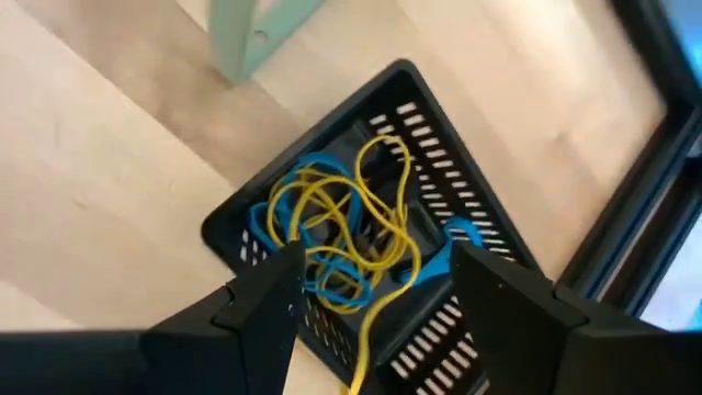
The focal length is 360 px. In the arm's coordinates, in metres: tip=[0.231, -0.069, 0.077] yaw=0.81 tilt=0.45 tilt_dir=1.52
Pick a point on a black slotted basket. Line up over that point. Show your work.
Black slotted basket: pixel (362, 209)
Going straight down, the gripper lands at: (314, 219)
Error right in the picture: about 0.026 m
Error up in the picture: about 0.006 m
Picture right, in the arm's axes = (cos(yaw), sin(yaw)) = (cos(0.81), sin(0.81)) = (0.689, 0.724)
Picture up, in the arm's axes = (-sin(yaw), cos(yaw)) = (-0.724, 0.689)
Move = error right * picture right + error up * picture up = 0.026 * (0.689, 0.724) + 0.006 * (-0.724, 0.689) = (0.014, 0.023) m
Goal = tip + move = (0.231, -0.069) + (0.014, 0.023) = (0.245, -0.046) m
Distance to move = sqrt(0.014^2 + 0.023^2) = 0.027 m
Already lined up (within 0.02 m)? 0.027 >= 0.02, so no
